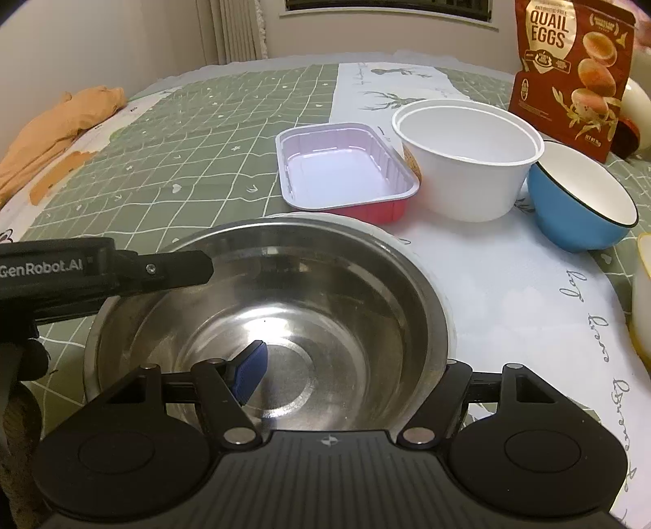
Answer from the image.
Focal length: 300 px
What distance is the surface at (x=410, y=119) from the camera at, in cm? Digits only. 26.7
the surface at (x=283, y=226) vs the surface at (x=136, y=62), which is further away surface at (x=136, y=62)
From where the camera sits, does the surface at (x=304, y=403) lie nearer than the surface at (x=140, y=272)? no
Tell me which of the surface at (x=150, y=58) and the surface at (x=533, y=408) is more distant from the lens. surface at (x=150, y=58)
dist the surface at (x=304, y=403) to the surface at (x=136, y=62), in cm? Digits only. 171.9
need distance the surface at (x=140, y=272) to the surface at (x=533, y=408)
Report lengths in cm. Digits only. 14.5
